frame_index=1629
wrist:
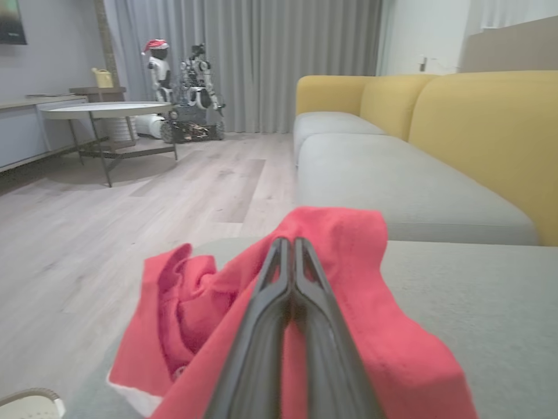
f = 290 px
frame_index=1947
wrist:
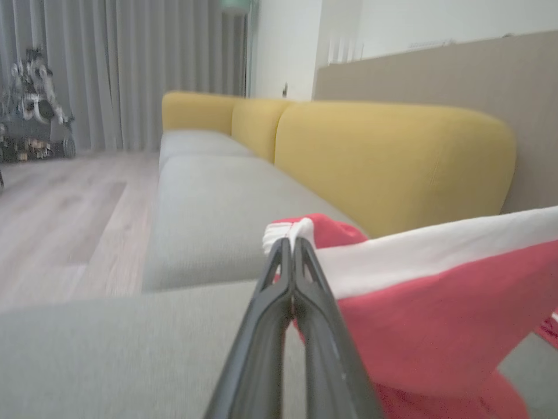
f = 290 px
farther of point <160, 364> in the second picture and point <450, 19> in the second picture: point <450, 19> in the second picture
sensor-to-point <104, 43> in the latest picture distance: 300 centimeters
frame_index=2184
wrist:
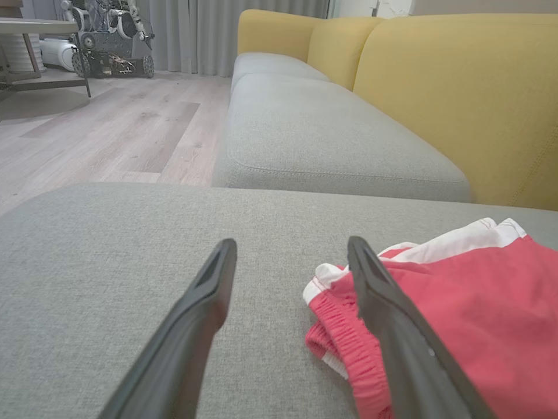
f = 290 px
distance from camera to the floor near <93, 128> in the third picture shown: 155 centimeters
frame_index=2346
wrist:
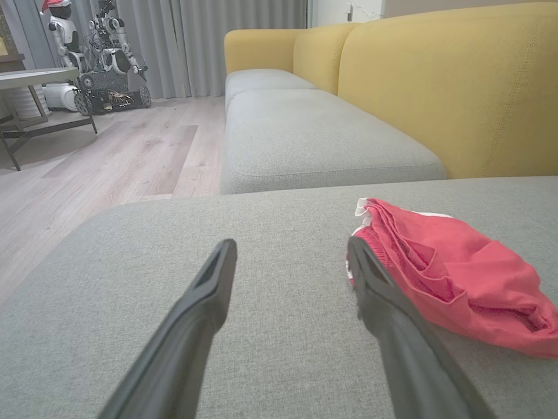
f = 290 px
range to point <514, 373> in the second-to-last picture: 13 centimeters
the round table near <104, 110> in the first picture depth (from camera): 173 centimeters
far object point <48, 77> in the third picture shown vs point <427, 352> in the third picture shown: point <48, 77> in the third picture shown
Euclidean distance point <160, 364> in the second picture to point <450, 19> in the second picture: 161 centimeters
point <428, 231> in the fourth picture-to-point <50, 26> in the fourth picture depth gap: 245 centimeters
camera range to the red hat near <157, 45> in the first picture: 318 centimeters
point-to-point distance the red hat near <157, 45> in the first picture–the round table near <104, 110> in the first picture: 190 centimeters
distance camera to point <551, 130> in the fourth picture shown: 60 centimeters
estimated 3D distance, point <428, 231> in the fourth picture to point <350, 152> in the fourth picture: 46 centimeters
